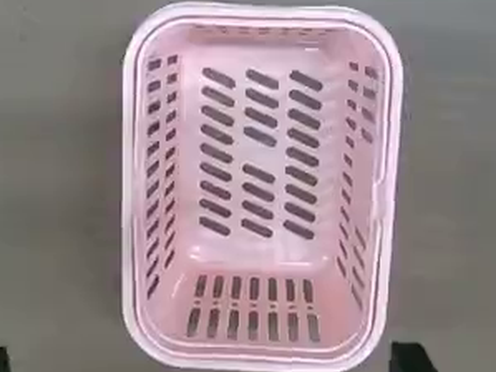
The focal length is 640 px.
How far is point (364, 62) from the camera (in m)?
0.513
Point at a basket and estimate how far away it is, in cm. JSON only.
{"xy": [262, 112], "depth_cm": 61.0}
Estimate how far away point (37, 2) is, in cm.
60.4
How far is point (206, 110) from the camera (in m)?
0.612
